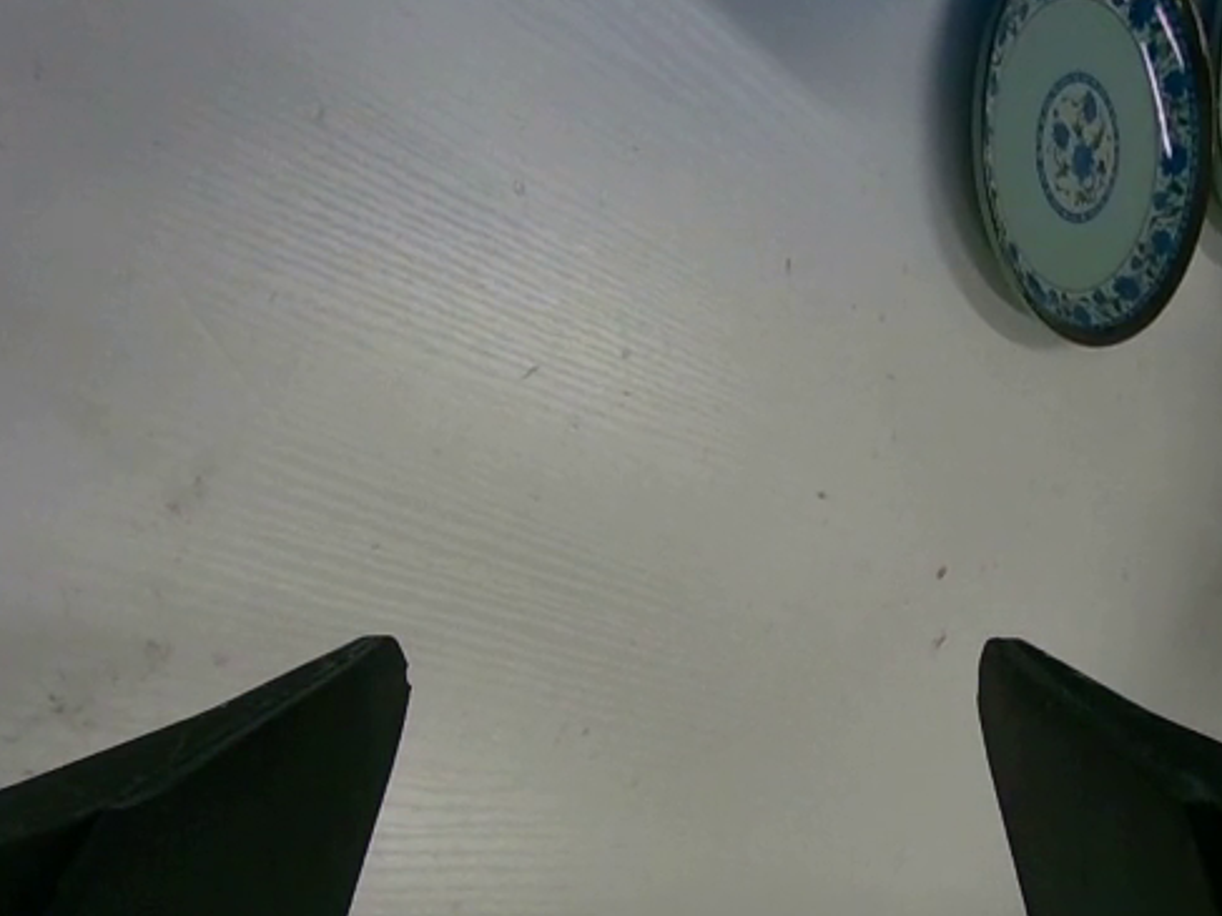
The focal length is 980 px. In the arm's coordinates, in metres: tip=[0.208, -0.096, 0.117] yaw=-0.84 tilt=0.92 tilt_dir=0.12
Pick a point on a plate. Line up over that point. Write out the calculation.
Plate: at (1095, 104)
Where the gripper would land: (438, 547)
Error right in the image ≈ 0.256 m
Error up in the image ≈ 0.139 m
Image right, in the arm's axes = (cos(yaw), sin(yaw)) = (cos(-0.84), sin(-0.84)) = (0.667, -0.745)
Image up, in the arm's axes = (-sin(yaw), cos(yaw)) = (0.745, 0.667)
Move = error right · image right + error up · image up = 0.256 · (0.667, -0.745) + 0.139 · (0.745, 0.667) = (0.274, -0.098) m
Target = tip + move = (0.208, -0.096) + (0.274, -0.098) = (0.482, -0.194) m
Distance to move = √(0.274² + (-0.098)²) = 0.291 m
Lined up already (within 0.02 m)? 0.291 ≥ 0.02, so no
